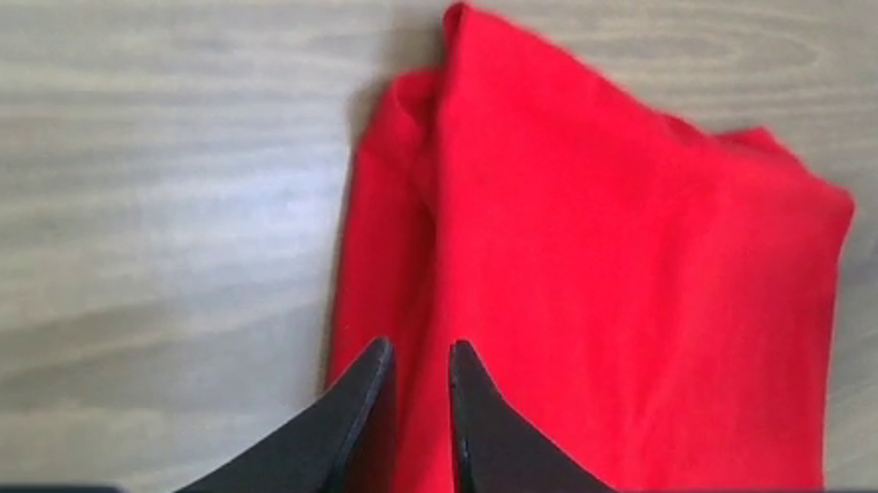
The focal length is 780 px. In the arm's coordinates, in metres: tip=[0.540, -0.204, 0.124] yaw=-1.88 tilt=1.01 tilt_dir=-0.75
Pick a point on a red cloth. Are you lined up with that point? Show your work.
Red cloth: pixel (633, 264)
Spot straight below the gripper: (240, 322)
Gap right in the picture ~ 0.143 m
Gap up in the picture ~ 0.017 m
Picture right, in the arm's axes = (cos(yaw), sin(yaw)) = (cos(-1.88), sin(-1.88)) = (-0.304, -0.953)
Picture up, in the arm's axes = (-sin(yaw), cos(yaw)) = (0.953, -0.304)
Move = gap right * picture right + gap up * picture up = 0.143 * (-0.304, -0.953) + 0.017 * (0.953, -0.304) = (-0.027, -0.141) m
Target = tip + move = (0.540, -0.204) + (-0.027, -0.141) = (0.513, -0.345) m
Distance to move = sqrt((-0.027)**2 + (-0.141)**2) = 0.144 m
Lined up (within 0.02 m)? 0.144 >= 0.02, so no
